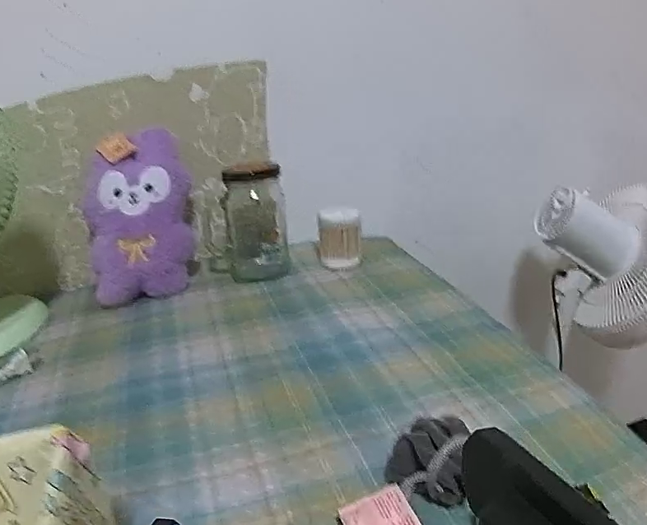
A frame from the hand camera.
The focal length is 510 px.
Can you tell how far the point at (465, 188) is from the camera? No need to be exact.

80 centimeters.

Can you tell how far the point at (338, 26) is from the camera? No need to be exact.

67 centimeters.

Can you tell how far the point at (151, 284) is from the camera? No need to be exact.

59 centimeters.

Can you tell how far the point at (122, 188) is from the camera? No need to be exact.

58 centimeters.

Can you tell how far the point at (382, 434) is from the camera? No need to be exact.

34 centimeters.

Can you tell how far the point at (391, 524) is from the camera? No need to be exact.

24 centimeters.

